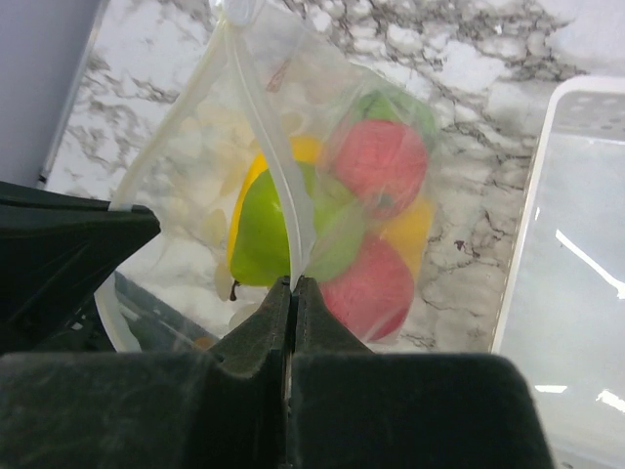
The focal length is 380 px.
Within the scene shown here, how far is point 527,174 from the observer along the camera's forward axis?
0.333 meters

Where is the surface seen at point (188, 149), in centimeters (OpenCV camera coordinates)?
(-14.8, -10.3, 44.6)

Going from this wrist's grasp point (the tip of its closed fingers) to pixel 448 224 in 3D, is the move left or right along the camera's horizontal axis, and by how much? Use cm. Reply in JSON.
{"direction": "right", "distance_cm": 13.0}

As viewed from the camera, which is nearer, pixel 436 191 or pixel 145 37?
pixel 436 191

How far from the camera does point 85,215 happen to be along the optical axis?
16.7 centimetres

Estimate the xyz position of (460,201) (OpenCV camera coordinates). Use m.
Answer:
(0.133, -0.033, 0.352)

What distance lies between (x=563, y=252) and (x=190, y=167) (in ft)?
1.277

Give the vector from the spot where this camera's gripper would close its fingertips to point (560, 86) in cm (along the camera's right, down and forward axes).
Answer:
(17.0, -12.1, 10.5)

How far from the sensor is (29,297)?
157 millimetres

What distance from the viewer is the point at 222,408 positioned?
0.044 metres

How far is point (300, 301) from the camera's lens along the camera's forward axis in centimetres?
11.5

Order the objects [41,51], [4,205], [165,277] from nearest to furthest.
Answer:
1. [4,205]
2. [165,277]
3. [41,51]

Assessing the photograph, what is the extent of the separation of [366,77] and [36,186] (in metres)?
0.506

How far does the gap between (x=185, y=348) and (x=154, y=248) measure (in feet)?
0.409

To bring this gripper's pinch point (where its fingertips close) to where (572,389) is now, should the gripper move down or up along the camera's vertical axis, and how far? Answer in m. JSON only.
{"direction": "down", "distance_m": 0.109}

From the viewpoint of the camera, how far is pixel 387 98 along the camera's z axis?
363mm

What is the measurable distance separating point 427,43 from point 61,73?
1.622 ft

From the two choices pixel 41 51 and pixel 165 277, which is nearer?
pixel 165 277

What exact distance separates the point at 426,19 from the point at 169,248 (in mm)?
369

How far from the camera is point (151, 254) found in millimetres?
464

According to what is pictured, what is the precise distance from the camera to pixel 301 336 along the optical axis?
3.49 inches

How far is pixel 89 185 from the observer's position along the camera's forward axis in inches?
19.57

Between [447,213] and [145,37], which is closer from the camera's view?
[447,213]

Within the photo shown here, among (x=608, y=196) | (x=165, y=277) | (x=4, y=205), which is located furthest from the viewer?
(x=165, y=277)

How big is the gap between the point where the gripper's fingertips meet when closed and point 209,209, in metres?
0.315

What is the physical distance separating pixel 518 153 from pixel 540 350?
0.173 metres

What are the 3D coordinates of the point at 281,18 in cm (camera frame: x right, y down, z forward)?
(-3.6, -23.3, 40.4)
